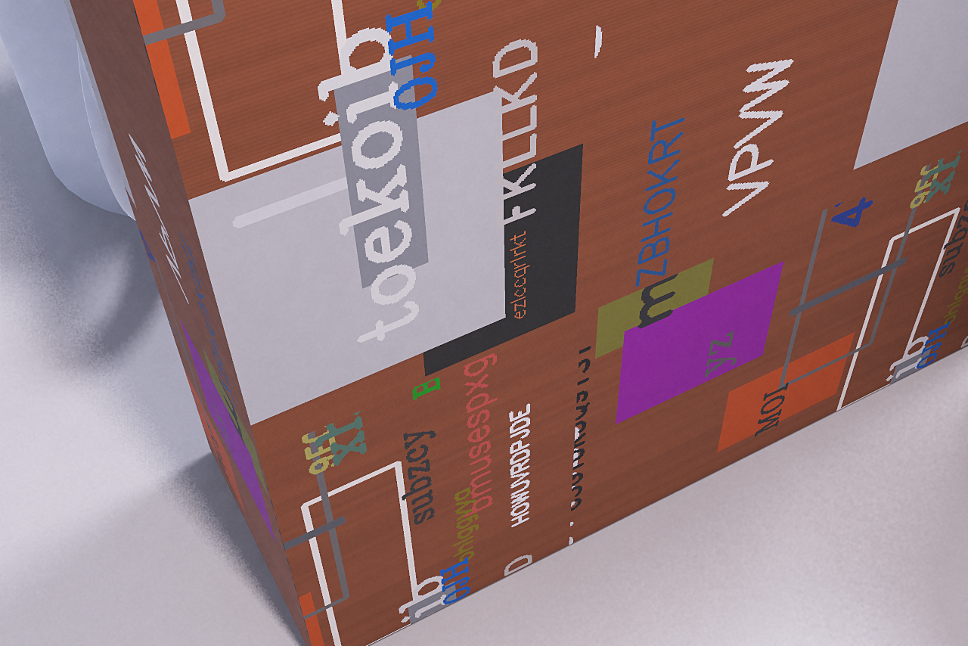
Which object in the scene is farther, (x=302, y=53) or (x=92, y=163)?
(x=92, y=163)

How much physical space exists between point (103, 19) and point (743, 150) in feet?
0.28

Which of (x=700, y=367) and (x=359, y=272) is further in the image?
(x=700, y=367)

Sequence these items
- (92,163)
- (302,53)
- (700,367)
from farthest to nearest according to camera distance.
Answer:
(92,163) → (700,367) → (302,53)

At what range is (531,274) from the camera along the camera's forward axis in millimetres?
163

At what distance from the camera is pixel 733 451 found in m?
0.23

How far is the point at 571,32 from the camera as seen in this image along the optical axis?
137mm

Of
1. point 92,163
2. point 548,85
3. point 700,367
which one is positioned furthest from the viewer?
point 92,163

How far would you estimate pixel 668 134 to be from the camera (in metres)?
0.16

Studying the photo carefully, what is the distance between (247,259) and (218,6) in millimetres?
32

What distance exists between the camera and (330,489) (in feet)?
0.57

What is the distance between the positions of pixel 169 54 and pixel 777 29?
0.263ft

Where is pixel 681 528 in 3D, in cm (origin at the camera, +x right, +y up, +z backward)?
(3.7, -3.9, -22.5)

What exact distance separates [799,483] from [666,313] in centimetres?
6.4

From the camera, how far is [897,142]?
187mm

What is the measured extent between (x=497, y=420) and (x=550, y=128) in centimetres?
5.4

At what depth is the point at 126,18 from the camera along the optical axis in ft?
0.38

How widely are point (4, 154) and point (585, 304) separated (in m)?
0.19

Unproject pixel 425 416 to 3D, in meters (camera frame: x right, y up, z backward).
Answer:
(-0.008, -0.013, -0.173)

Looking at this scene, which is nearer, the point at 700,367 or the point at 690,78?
the point at 690,78

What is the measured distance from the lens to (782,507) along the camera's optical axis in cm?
22.7

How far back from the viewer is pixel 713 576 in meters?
0.22

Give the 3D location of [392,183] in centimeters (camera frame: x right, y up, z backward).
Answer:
(-1.1, 1.6, -13.9)
